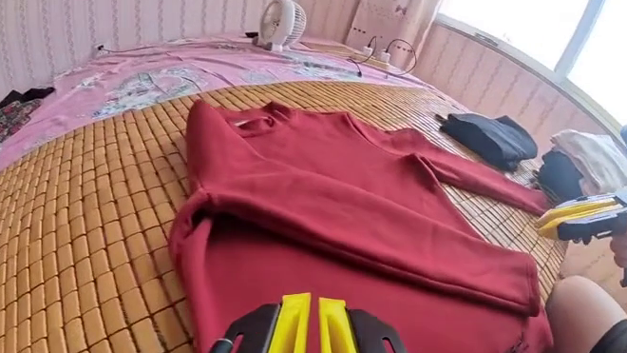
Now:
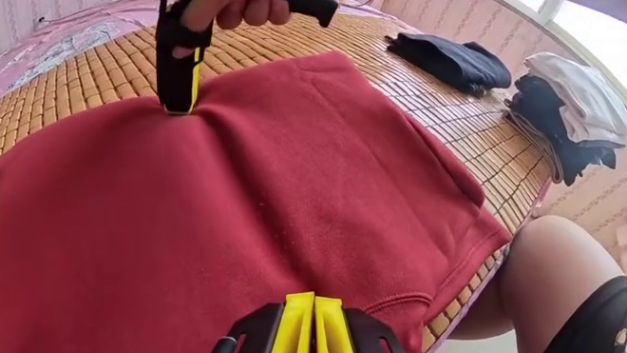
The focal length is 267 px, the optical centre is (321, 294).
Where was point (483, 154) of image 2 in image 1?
[523, 230]
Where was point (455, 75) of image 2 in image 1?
[493, 153]
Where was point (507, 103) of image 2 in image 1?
[535, 173]
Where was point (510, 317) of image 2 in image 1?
out of view
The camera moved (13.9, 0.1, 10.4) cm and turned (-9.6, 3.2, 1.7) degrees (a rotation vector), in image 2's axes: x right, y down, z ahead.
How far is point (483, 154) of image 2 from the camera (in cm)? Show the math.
In image 1: (523, 230)
Lens distortion: too large to triangulate
Depth: about 35.9 cm
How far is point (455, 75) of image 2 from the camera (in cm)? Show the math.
In image 1: (493, 153)
Lens distortion: too large to triangulate
Depth: about 42.9 cm
